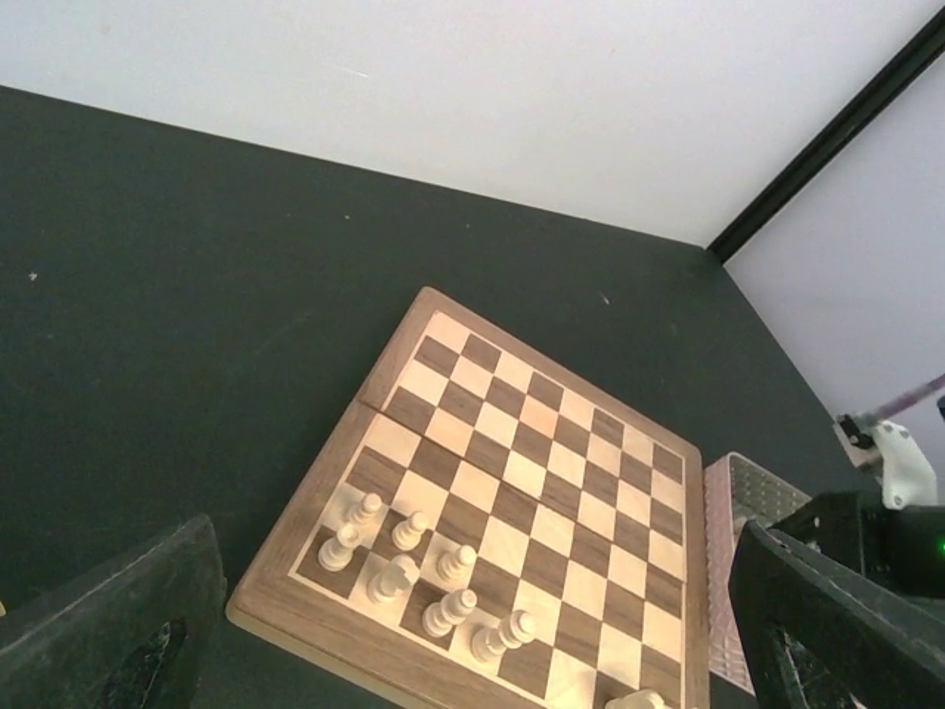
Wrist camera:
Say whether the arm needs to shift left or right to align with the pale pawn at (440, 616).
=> left
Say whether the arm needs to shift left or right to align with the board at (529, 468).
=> right
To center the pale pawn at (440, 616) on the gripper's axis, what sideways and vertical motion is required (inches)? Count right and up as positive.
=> -0.8, -7.1
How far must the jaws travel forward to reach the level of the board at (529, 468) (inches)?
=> 10.4
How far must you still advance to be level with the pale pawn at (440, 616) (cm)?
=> 14.1
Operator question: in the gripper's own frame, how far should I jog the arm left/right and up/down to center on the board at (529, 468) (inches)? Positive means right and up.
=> 1.3, -6.9
